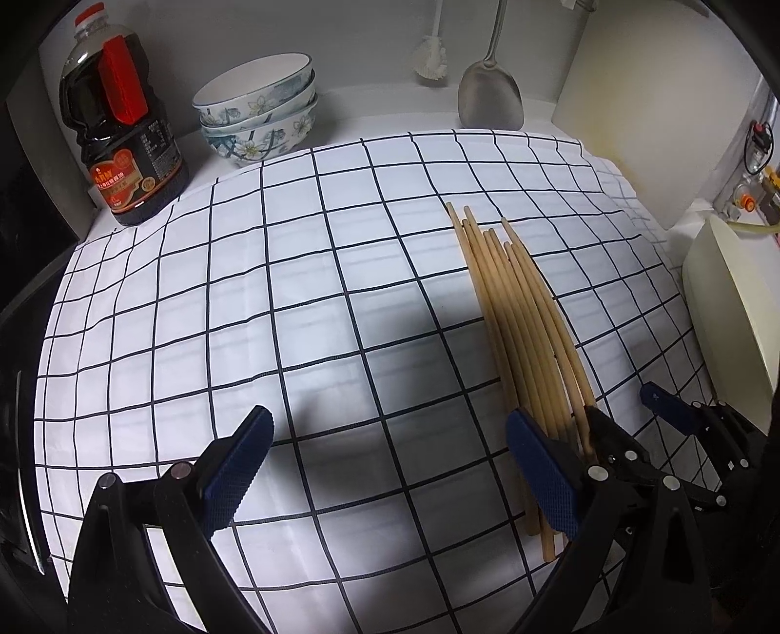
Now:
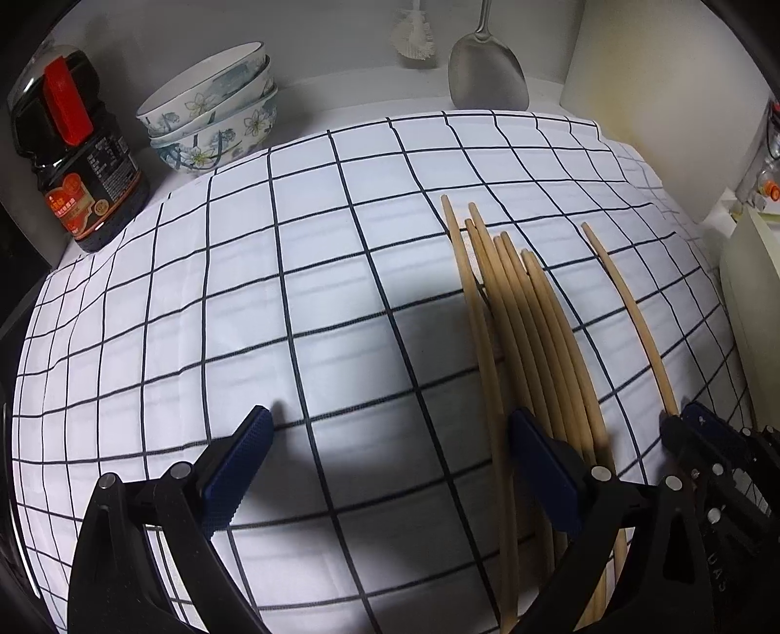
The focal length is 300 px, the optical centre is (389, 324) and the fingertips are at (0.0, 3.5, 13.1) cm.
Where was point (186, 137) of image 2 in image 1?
[243, 131]
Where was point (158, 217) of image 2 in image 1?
[211, 197]
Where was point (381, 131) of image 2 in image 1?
[404, 143]
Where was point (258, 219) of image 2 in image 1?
[308, 206]
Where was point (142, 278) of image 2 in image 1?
[199, 247]
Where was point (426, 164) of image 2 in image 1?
[440, 173]
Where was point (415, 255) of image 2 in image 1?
[432, 242]
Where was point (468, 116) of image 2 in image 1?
[473, 134]
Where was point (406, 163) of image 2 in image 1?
[424, 171]
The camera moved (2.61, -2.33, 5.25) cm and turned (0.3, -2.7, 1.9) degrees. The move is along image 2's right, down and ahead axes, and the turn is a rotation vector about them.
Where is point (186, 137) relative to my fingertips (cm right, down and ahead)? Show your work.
In image 1: (243, 131)
Lens distortion: too large to triangulate
Estimated depth ≈ 14.3 cm
Right of the camera ≈ -14.3 cm
Down from the camera ≈ -13.2 cm
Offset = (right, down, depth) - fingertips = (-14.3, -13.2, 14.3) - (0.0, 3.5, 13.1) = (-14.3, -16.7, 1.2) cm
If I closed now, would that point be between the fingertips? no
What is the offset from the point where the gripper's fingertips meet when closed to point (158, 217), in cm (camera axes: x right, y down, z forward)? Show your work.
In image 1: (211, 197)
Lens distortion: too large to triangulate
Estimated depth ≈ 16.6 cm
Right of the camera ≈ -17.5 cm
Down from the camera ≈ -8.2 cm
Offset = (right, down, depth) - fingertips = (-17.5, -8.2, 16.6) - (0.0, 3.5, 13.1) = (-17.5, -11.7, 3.5) cm
If I closed now, would that point be between the fingertips? no
